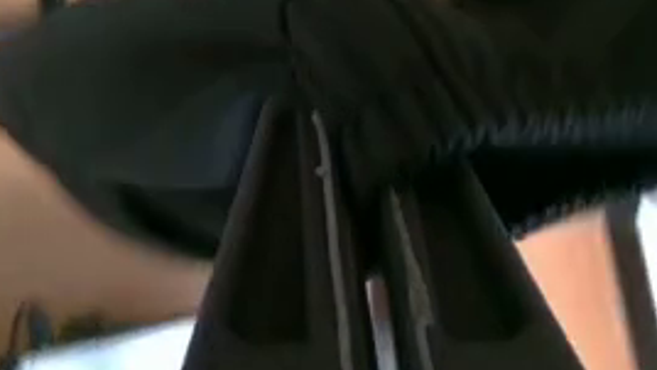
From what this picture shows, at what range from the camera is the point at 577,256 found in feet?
5.178

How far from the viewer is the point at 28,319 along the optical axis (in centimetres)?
93.2

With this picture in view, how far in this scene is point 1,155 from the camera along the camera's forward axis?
1.140 m

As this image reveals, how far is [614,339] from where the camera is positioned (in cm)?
159.3
